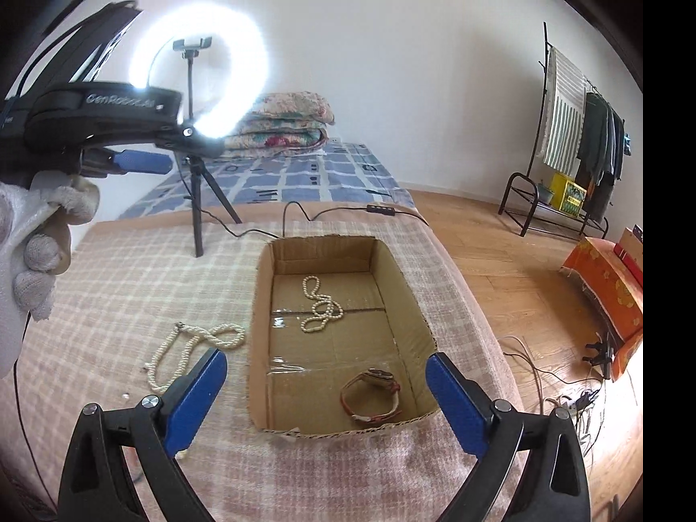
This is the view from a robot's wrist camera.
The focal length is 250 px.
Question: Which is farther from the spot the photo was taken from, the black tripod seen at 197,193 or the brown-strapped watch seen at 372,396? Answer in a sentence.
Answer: The black tripod is deeper.

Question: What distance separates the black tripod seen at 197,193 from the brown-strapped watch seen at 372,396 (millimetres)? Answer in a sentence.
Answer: It comes to 443 millimetres.

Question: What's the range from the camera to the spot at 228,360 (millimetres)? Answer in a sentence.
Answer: Its depth is about 269 millimetres.

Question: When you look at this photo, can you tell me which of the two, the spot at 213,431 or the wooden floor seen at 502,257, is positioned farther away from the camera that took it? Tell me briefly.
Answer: Probably the wooden floor seen at 502,257.

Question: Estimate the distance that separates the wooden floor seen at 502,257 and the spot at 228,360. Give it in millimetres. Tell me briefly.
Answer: 1344 millimetres

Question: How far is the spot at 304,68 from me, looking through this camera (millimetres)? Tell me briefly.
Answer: Estimated at 1102 millimetres.

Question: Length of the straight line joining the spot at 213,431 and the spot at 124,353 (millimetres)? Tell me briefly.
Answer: About 183 millimetres.

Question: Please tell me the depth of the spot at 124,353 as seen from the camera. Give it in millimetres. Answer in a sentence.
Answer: It's about 254 millimetres away.

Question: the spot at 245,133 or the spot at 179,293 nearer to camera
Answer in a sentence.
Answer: The spot at 179,293 is nearer the lens.

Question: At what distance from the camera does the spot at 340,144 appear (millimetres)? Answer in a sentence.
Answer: I'd estimate 1362 millimetres.

